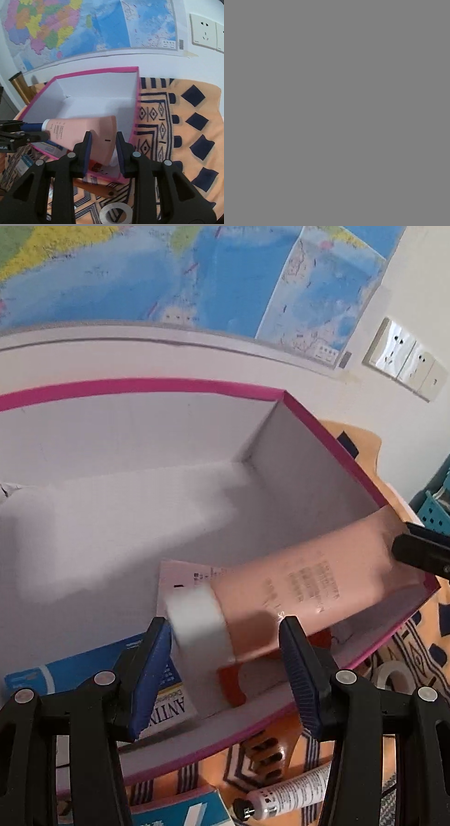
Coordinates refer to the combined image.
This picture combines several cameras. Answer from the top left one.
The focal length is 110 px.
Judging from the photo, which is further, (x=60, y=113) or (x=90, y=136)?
(x=60, y=113)

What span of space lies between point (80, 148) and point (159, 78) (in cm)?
28.9

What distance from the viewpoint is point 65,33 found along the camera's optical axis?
260mm

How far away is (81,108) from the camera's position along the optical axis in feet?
1.098

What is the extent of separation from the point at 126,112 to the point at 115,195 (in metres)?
0.208

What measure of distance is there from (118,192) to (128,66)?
0.321 metres

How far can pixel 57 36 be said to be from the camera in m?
0.272

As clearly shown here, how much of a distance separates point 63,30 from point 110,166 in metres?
0.420

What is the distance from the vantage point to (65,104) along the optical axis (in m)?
0.369

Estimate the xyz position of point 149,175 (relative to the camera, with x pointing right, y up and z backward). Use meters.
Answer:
(0.025, -0.041, -0.057)

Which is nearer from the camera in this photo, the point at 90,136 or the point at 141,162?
the point at 141,162

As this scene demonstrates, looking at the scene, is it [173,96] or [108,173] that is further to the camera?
[173,96]

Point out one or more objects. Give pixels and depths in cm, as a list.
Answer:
- map [72,25]: 23.4 cm

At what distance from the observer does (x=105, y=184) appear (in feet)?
0.566

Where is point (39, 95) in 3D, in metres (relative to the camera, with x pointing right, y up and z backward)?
(-0.227, 0.052, -0.276)

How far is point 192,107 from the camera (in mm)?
245

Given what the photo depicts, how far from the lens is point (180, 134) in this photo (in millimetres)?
213

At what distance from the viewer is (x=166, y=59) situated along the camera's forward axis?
238mm
